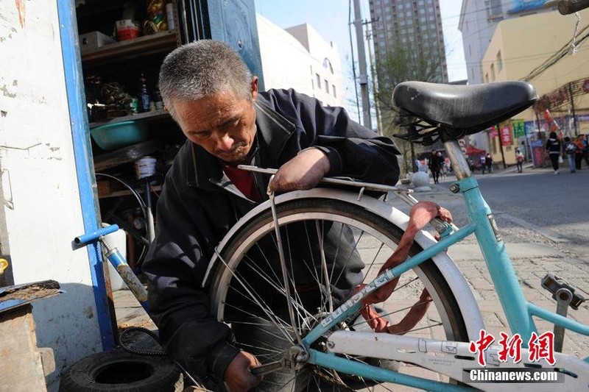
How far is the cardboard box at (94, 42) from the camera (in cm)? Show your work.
Edge pixels: (80, 48), (114, 39)
Actual size: about 32.9 cm
Size in pixels = sqrt((114 - 80)^2 + (48 - 39)^2) = 35 px
Focal length: about 430 px
Distance = focal length * actual size / size in pixels = 430 * 32.9 / 35 = 404.2 cm
